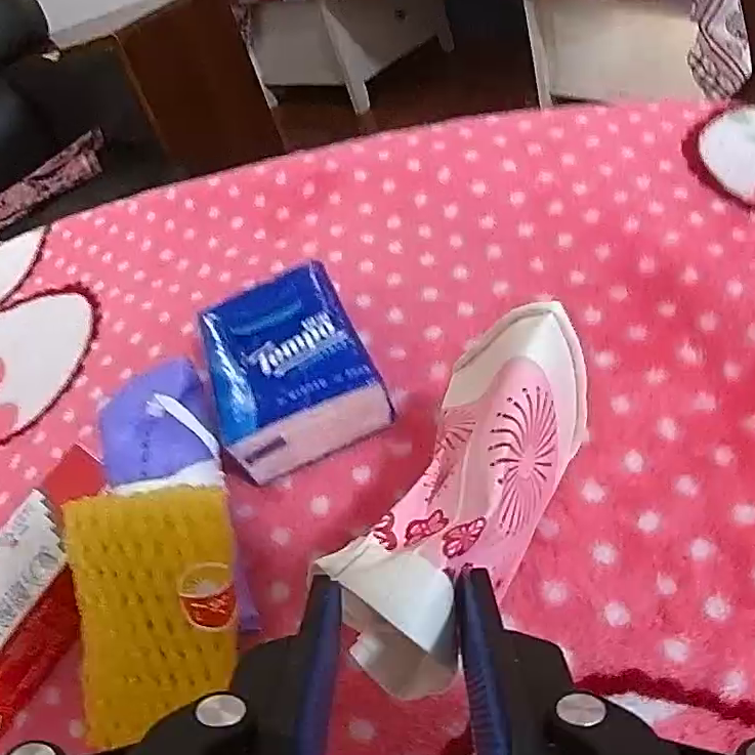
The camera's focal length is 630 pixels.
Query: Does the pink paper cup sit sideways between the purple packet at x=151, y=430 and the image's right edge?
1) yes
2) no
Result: 1) yes
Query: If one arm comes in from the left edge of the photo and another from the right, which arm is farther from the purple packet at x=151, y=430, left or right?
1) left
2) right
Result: 2) right
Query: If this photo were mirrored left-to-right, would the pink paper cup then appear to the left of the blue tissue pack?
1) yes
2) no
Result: 1) yes
